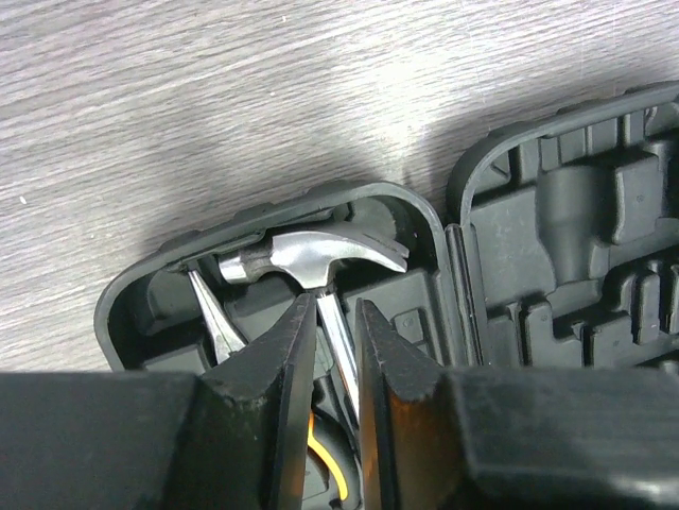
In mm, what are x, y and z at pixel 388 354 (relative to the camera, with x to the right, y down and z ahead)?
(11, 21, 92)

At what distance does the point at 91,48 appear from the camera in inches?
5.90

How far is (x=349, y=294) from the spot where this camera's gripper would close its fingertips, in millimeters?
31

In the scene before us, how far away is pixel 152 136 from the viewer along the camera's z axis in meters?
0.165

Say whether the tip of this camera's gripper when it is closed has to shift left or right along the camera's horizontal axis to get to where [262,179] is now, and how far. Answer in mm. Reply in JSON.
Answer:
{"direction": "left", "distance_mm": 31}

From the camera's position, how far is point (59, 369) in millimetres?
196

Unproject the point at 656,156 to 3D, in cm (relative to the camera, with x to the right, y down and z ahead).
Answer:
(13.9, -4.4, 18.1)

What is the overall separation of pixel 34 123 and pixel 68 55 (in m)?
0.029

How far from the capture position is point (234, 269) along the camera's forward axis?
0.167m

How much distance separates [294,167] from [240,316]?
0.067 m

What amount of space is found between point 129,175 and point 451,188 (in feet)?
0.437

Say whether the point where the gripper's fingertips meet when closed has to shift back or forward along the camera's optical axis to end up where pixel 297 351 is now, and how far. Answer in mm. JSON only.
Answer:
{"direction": "back", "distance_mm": 55}

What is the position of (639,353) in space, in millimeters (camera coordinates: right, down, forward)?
(179, 57, 246)

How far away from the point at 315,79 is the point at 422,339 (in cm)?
12.8

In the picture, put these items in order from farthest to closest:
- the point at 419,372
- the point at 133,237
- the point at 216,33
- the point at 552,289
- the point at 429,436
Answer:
1. the point at 552,289
2. the point at 133,237
3. the point at 216,33
4. the point at 419,372
5. the point at 429,436

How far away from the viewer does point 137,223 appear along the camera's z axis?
0.580 feet

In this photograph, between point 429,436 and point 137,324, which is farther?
point 137,324

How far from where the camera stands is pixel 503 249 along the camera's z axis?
0.642 feet

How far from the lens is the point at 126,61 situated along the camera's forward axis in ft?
0.503

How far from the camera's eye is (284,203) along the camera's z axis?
0.522ft

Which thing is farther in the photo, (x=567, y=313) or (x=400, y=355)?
(x=567, y=313)

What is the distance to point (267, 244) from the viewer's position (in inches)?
6.40

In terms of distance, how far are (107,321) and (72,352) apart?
57 millimetres

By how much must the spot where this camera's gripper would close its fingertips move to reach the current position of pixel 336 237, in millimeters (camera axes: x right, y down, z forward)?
(1, -24, 5)

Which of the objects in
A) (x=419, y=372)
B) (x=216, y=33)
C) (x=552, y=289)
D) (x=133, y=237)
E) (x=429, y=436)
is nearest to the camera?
(x=429, y=436)

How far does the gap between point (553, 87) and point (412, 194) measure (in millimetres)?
90

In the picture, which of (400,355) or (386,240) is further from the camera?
(386,240)
